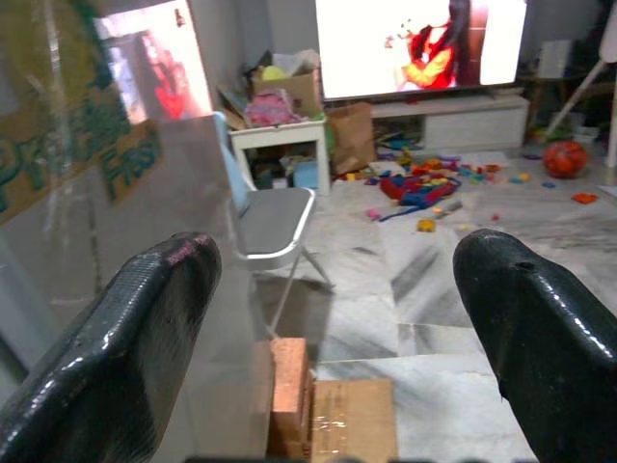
| point (479, 268) distance from point (51, 309) (centimetres) | 28.8 |
| nearer the camera, point (435, 357) or point (479, 268) | point (479, 268) |
| point (337, 389) ↔ point (435, 357) distance (centimetres) | 28.3 |
